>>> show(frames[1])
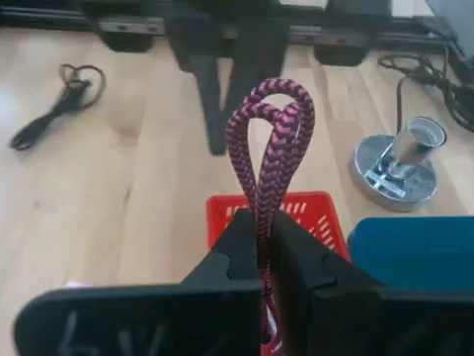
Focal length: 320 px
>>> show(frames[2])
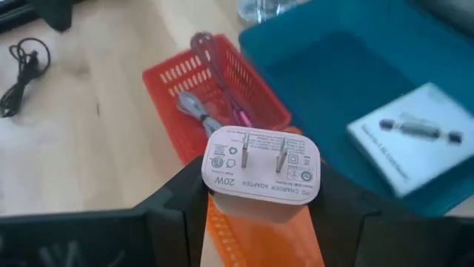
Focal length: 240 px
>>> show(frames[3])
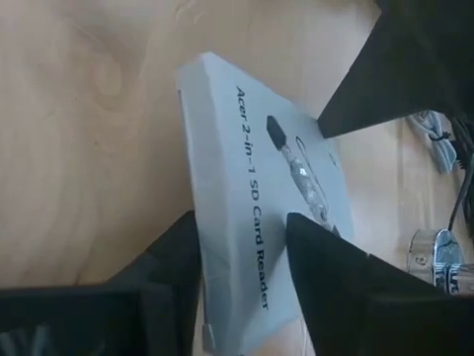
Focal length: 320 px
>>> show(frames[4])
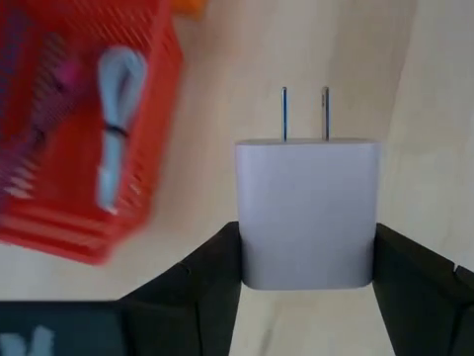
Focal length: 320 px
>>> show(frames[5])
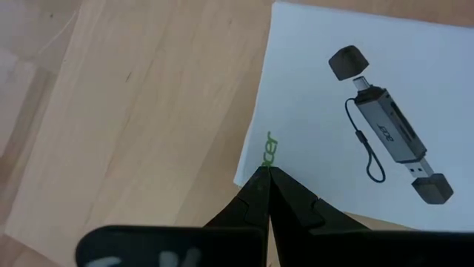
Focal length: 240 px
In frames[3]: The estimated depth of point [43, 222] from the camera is 8.1 centimetres.
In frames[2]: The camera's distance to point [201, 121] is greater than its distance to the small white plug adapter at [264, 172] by 21.6 centimetres.
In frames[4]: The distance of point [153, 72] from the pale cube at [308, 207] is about 12.5 centimetres.
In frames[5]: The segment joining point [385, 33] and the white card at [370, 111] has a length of 3.3 centimetres.
